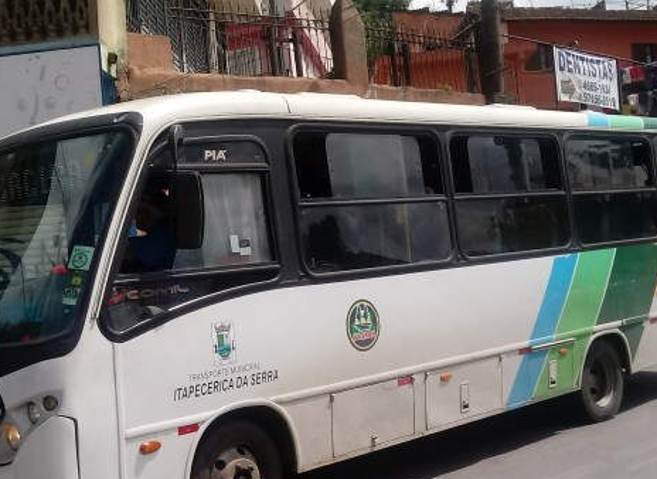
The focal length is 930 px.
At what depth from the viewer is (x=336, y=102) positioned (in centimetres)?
667

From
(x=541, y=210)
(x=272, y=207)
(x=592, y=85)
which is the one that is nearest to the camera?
(x=272, y=207)

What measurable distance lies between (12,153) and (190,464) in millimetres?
2224

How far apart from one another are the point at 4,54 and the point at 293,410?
671 centimetres

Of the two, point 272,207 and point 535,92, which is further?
point 535,92

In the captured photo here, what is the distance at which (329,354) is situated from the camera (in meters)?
6.23

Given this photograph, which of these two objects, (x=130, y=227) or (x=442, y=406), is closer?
(x=130, y=227)

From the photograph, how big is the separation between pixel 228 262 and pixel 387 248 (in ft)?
4.93

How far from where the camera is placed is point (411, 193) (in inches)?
281

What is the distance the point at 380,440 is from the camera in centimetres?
657

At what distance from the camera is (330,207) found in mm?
6475

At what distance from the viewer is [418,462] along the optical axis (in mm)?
7830

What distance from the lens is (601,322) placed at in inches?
348

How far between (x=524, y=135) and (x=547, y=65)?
23.7 meters

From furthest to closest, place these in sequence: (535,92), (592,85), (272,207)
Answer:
(535,92)
(592,85)
(272,207)

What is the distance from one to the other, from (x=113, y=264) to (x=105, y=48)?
20.7ft

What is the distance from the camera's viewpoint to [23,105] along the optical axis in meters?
10.6

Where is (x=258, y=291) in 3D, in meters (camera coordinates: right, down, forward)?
(-0.44, 0.33, 5.86)

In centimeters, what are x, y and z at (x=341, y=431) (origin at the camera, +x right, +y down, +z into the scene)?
(9, 130, 629)

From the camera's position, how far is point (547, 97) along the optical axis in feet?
96.7

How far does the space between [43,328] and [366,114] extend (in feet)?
9.67

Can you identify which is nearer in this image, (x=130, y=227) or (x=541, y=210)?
(x=130, y=227)

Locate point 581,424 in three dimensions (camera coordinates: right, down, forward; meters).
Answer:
(2.42, 1.77, 9.00)
